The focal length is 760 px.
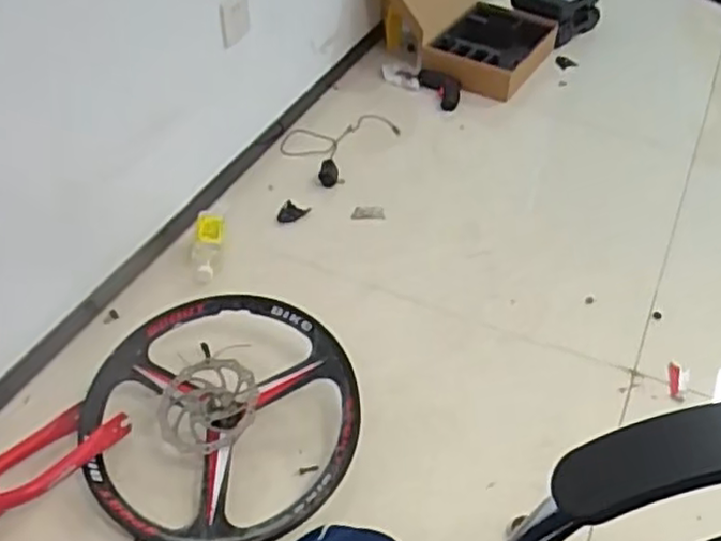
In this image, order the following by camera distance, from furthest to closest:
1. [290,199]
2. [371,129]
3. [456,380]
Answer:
[371,129], [290,199], [456,380]

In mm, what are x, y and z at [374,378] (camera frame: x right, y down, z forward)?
(25, 191, 1330)

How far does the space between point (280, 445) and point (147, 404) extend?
0.231 meters

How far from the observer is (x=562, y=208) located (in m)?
1.710

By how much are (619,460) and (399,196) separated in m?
1.318

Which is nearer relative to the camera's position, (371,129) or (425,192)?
(425,192)

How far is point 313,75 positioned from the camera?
1.971 meters

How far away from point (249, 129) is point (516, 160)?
0.653m

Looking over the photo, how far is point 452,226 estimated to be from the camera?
1642 mm

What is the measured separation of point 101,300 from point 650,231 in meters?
1.135

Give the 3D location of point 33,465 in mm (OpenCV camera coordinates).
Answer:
(-462, 277, 1087)

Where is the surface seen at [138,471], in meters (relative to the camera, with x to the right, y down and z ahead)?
(-0.341, 0.311, 1.172)

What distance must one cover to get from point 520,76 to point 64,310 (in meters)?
1.331

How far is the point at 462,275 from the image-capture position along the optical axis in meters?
1.533

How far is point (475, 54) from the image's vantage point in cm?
208.4

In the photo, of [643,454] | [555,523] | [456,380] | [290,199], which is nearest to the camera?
[643,454]

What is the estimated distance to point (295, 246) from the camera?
5.189ft

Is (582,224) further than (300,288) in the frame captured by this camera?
Yes

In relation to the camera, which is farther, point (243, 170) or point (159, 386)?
point (243, 170)

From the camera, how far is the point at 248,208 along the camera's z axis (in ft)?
5.324

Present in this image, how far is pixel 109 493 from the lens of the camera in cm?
109.9

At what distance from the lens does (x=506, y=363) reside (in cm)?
130.2

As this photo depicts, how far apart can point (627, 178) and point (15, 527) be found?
4.732 ft
